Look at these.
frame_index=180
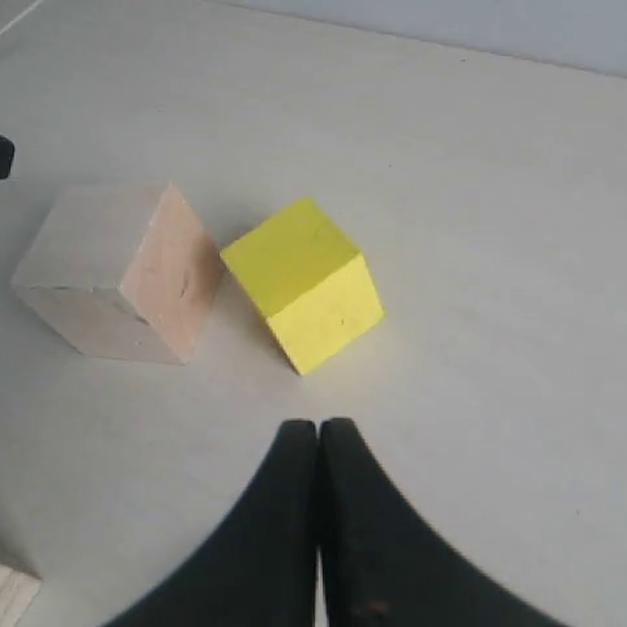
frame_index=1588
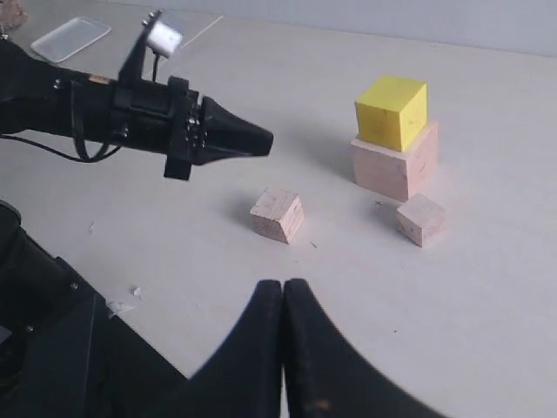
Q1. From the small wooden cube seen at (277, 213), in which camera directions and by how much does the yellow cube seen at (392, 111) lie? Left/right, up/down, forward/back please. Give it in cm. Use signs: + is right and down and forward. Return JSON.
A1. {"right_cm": 13.0, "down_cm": -11.9, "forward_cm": -6.3}

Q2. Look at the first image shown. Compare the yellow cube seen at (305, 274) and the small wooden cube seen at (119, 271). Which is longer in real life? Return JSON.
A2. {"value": "small wooden cube"}

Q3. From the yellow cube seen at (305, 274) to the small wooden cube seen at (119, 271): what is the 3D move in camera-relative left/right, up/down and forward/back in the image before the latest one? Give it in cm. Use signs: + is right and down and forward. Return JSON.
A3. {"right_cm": -10.0, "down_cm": -0.2, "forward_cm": 1.9}

